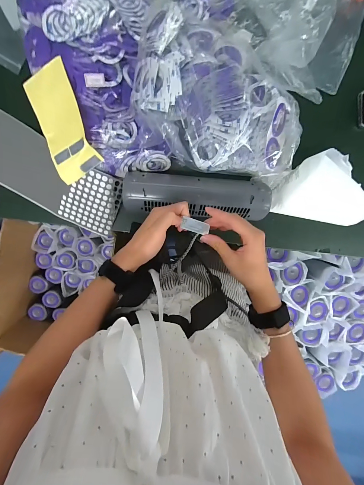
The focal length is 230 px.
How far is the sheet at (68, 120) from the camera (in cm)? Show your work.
Endpoints: (38, 70), (83, 177)
Actual size ≈ 23.0 cm
Apparent size = √((83 - 38)² + (177 - 70)²) = 116 px
Depth = focal length · actual size / apparent size = 230 · 23.0 / 116 = 45.6 cm
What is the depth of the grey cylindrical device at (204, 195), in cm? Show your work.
Endpoints: (122, 192), (271, 200)
Actual size ≈ 32.2 cm
Apparent size = √((271 - 122)² + (200 - 192)²) = 149 px
Depth = focal length · actual size / apparent size = 230 · 32.2 / 149 = 49.7 cm
